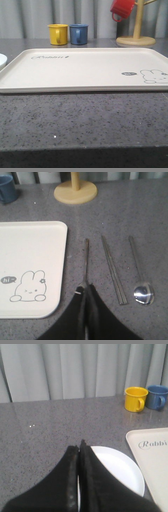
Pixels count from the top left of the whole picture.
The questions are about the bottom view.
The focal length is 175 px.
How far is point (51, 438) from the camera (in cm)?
51.3
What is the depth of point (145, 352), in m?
0.652
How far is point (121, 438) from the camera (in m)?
0.501
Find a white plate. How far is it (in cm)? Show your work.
Pixel: (122, 469)
Opposite edges: (101, 446), (144, 489)
Span in pixels = sqrt((144 - 101)^2 + (489 - 446)^2) = 61 px
Real span ≈ 14.1 cm
Distance = focal length * real span / span in pixels = 175 * 14.1 / 61 = 40.5 cm
